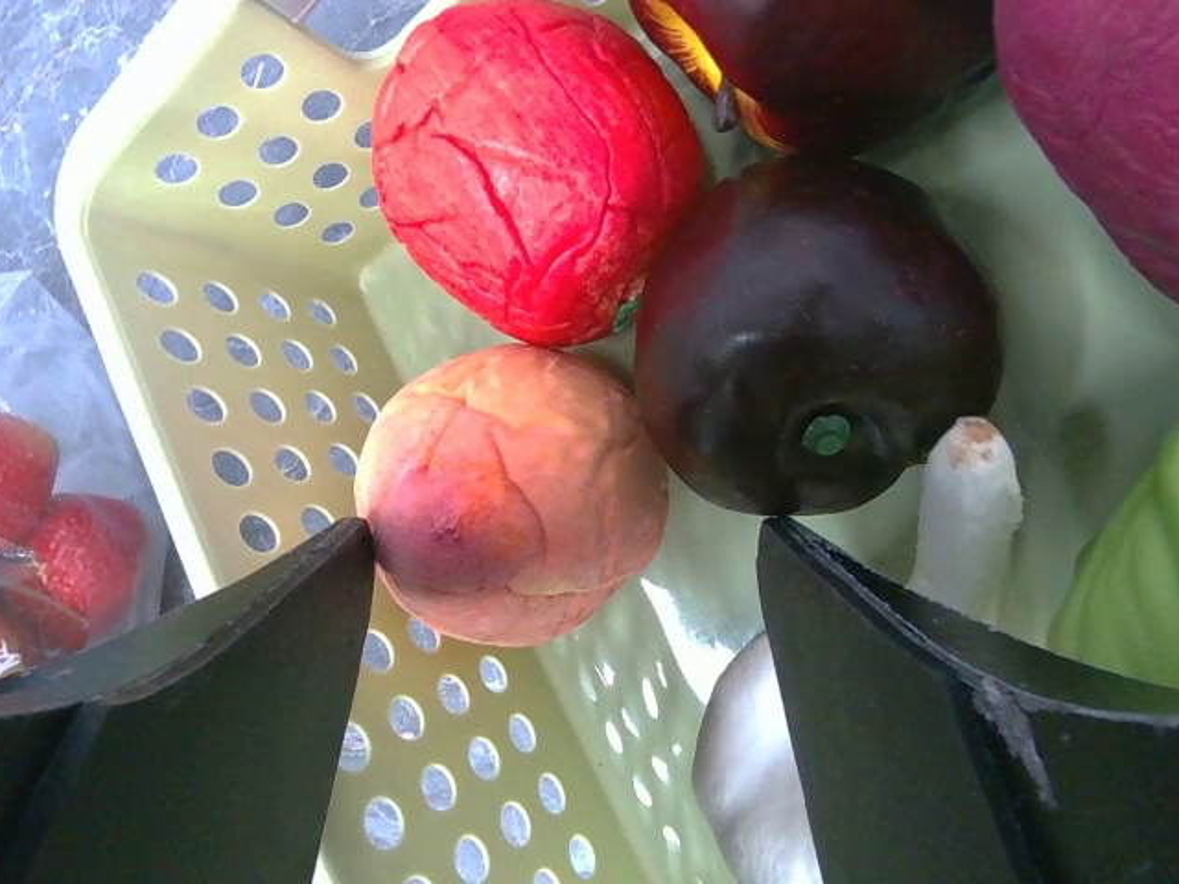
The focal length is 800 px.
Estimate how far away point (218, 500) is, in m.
0.161
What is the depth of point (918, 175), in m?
0.166
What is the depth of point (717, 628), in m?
0.186
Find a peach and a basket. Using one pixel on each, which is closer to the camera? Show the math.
Peach: pixel (511, 477), depth ≈ 13.5 cm
Basket: pixel (266, 312), depth ≈ 19.4 cm
Depths: 13.5 < 19.4
Closer to the camera: peach
